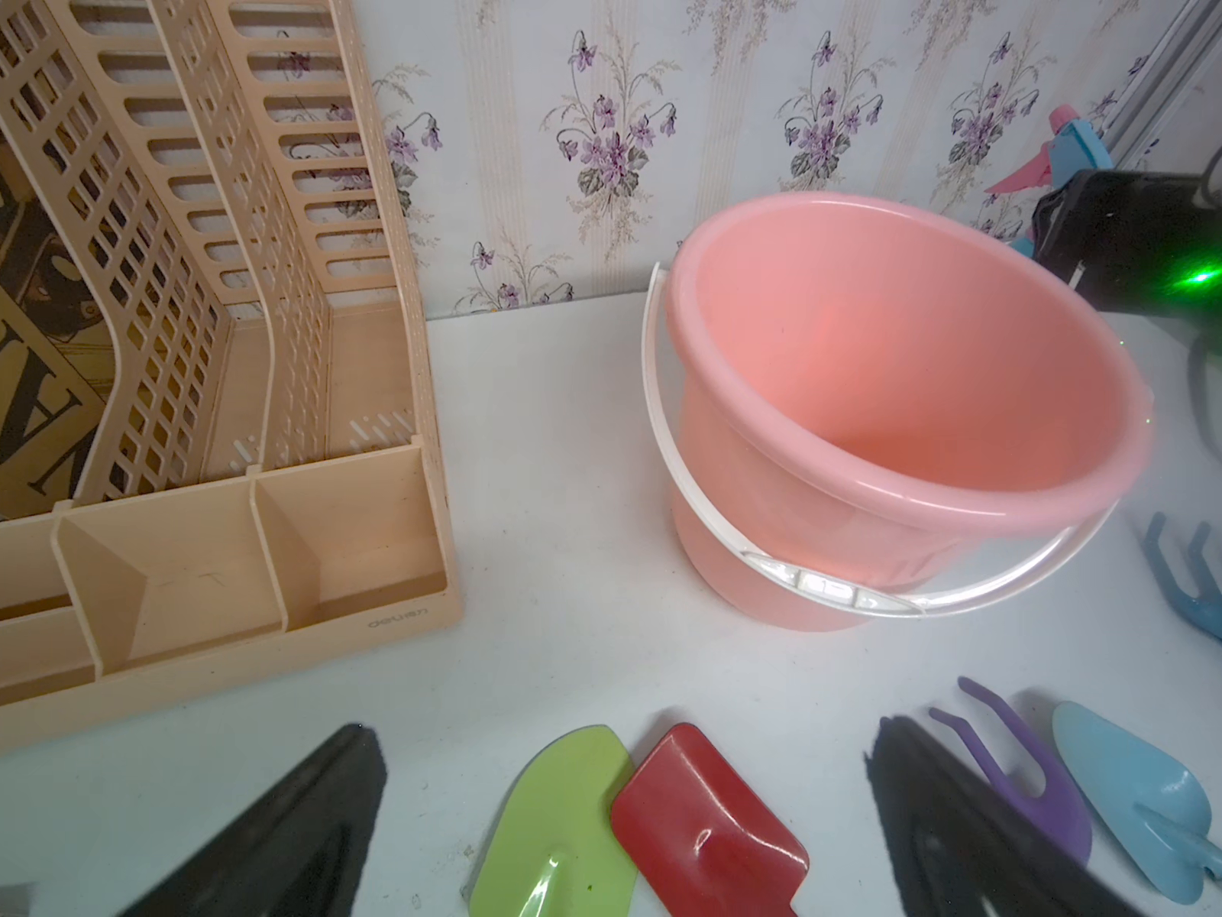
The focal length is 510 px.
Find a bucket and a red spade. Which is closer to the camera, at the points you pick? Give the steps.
Bucket: pixel (916, 403), depth ≈ 33.9 cm
Red spade: pixel (718, 857), depth ≈ 25.3 cm
Depths: 25.3 < 33.9
Answer: red spade
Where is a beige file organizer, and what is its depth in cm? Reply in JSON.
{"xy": [244, 549], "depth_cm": 28.8}
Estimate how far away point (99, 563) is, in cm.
25.1
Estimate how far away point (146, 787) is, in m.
0.256
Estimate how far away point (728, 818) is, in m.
0.262
